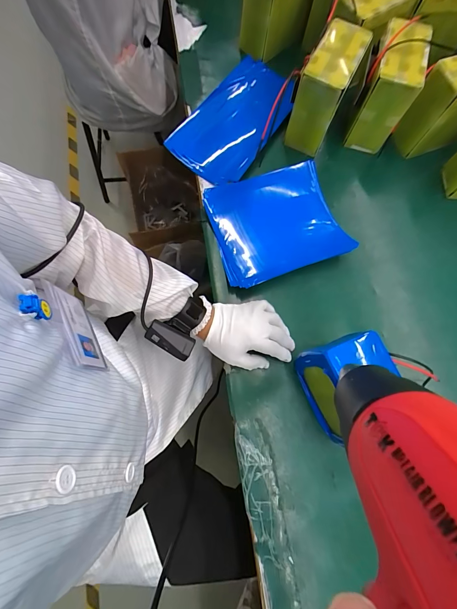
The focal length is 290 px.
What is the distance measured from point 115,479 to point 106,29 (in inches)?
37.47

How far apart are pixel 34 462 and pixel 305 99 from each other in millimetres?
589

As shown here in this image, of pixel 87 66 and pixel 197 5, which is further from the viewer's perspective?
pixel 87 66

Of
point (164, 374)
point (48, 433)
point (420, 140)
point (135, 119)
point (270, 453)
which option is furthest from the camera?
point (135, 119)

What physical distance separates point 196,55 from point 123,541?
909 millimetres

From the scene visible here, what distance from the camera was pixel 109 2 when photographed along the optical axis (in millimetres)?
668

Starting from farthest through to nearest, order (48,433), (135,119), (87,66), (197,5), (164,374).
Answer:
(135,119)
(87,66)
(197,5)
(164,374)
(48,433)

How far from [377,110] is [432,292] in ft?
1.112

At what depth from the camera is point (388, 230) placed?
564mm

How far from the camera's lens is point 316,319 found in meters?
0.536

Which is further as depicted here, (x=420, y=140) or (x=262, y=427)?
(x=420, y=140)

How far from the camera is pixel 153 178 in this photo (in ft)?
3.560

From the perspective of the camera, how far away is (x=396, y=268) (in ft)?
1.800

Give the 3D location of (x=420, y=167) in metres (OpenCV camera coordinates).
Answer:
(0.398, -0.285, 0.609)

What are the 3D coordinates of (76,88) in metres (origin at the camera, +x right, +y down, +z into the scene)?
(-0.441, -0.626, 0.853)

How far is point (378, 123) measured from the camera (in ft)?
1.763

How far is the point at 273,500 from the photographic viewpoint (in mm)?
435

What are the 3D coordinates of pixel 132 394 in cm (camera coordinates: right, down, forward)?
(-11.7, 11.0, 35.9)

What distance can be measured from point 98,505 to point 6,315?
187mm

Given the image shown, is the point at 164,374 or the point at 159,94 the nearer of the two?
the point at 164,374

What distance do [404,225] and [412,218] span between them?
0.025 m

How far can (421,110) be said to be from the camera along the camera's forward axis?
0.526 m

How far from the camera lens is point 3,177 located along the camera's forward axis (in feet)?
0.842
